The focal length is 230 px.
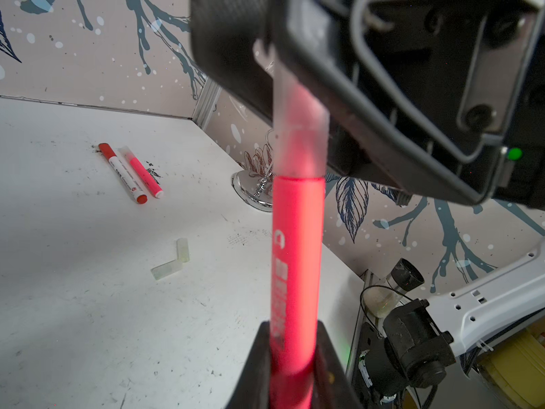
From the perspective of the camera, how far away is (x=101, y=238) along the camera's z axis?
330 mm

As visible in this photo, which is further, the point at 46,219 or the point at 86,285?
the point at 46,219

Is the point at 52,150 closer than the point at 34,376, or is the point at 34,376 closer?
the point at 34,376

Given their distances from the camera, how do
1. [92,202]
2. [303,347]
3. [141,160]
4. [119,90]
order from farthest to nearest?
[119,90] > [141,160] > [92,202] > [303,347]

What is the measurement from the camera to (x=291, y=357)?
0.219 feet

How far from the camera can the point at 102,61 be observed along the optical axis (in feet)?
1.76

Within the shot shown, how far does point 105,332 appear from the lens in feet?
0.85

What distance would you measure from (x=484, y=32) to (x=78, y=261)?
15.26 inches

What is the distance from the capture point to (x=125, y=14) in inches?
20.13

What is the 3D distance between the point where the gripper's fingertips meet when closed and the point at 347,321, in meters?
0.43

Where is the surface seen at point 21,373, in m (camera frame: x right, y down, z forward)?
(-0.207, 0.131, 0.212)

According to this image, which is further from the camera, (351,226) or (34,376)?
(351,226)

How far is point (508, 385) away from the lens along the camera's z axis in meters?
0.50

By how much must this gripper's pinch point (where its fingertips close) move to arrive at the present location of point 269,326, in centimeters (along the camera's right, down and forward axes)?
(-0.8, -1.2, -2.0)

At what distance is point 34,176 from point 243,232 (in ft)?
1.05

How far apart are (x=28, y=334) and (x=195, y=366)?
155mm

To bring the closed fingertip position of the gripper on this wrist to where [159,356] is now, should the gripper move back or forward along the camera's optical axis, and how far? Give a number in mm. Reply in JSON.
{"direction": "forward", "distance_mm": 170}

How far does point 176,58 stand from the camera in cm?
64.8

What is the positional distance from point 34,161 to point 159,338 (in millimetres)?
311

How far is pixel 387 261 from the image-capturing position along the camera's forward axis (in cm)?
62.8

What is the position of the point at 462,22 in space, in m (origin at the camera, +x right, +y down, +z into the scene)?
(0.052, -0.047, 0.058)

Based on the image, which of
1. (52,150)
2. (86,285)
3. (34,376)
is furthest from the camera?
(52,150)

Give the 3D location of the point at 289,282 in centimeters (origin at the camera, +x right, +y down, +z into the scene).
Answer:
(0.5, 2.0, 6.3)

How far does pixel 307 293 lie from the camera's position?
64 mm

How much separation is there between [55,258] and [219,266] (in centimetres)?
19.9

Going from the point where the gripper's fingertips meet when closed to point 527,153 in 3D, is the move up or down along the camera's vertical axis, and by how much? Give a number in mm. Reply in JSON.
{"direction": "up", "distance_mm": 66}

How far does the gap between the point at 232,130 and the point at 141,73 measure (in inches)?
11.00
